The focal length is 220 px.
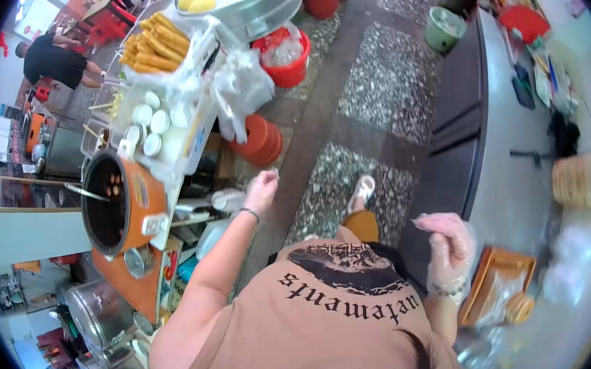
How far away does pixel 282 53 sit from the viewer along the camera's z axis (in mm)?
1127

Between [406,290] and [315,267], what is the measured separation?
139 mm

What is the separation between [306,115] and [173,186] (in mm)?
1014

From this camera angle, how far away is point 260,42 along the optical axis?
1.171 metres

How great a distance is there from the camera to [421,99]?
133.6 centimetres

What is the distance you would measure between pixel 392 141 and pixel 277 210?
900 millimetres

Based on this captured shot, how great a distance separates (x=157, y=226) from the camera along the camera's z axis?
2.079 ft

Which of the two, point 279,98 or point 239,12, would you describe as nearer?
point 239,12

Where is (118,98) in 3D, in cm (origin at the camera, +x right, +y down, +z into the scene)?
(-93.3, -45.2, 80.0)

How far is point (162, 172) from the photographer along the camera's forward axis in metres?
0.738

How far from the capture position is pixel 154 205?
62.7 cm

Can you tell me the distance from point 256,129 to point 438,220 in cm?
113.7

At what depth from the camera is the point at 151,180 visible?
638 millimetres

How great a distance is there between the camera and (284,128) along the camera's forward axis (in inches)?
57.95

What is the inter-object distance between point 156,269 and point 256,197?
2.250 feet

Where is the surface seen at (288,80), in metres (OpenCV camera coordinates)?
(-0.046, -0.674, 1.309)

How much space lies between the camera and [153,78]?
55.3 centimetres

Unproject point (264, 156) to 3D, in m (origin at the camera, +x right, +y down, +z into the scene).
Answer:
(-0.185, -0.170, 1.293)

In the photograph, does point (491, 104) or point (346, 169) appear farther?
point (346, 169)

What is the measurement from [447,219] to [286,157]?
1.281m
